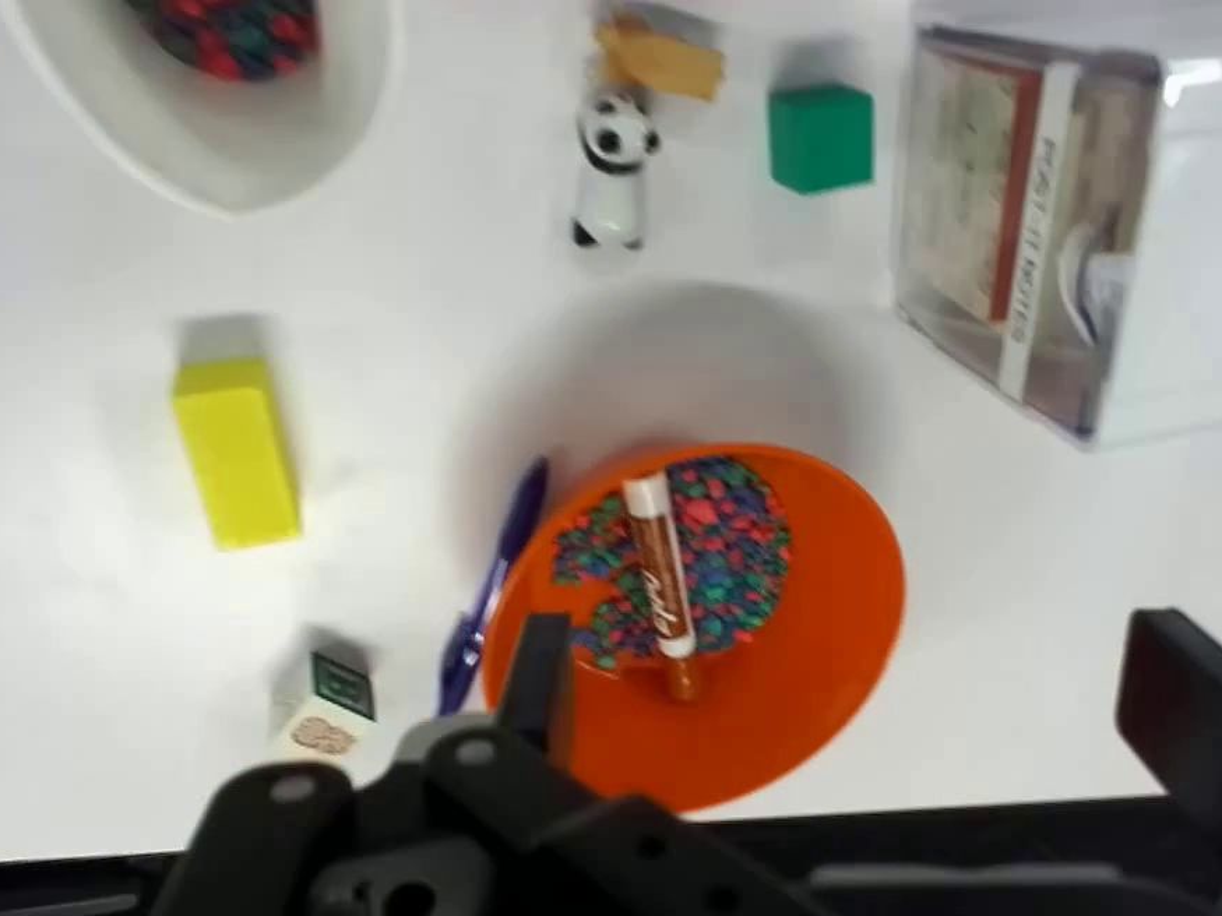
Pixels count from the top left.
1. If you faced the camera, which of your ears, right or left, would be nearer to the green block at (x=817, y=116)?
Left.
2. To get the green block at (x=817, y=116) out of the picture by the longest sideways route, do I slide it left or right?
Left.
